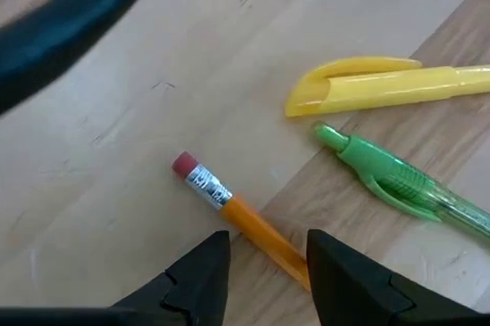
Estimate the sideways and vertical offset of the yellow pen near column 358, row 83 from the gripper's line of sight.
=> Right: 0.027 meters, up: 0.051 meters.
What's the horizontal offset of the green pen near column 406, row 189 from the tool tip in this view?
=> Right: 0.046 meters.
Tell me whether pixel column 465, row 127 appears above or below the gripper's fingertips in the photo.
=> Above.
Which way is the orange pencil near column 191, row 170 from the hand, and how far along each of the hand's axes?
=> Left: 0.024 meters, up: 0.026 meters, back: 0.000 meters.
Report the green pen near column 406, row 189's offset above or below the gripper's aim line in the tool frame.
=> Up: 0.017 meters.
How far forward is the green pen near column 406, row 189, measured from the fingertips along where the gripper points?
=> 0.009 meters.
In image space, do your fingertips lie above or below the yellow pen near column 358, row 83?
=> Below.
